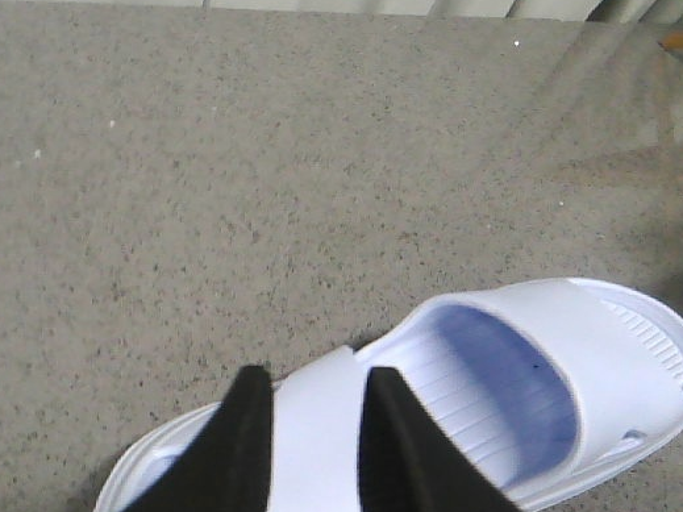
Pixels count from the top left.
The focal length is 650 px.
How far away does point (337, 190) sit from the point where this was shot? 43.7 cm.
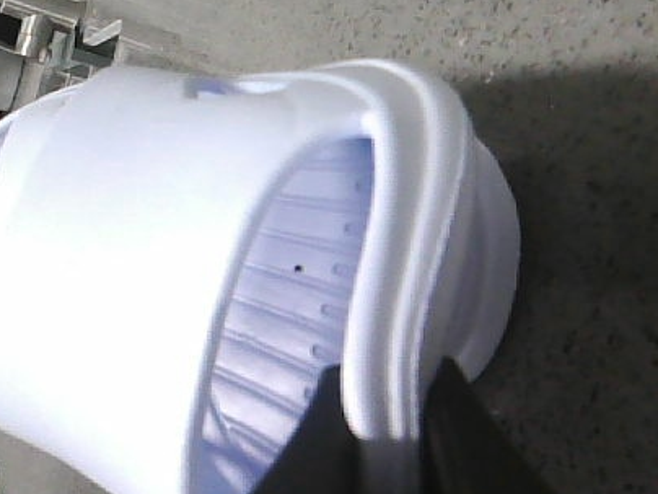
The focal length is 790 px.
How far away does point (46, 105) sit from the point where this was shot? 23.6 cm.
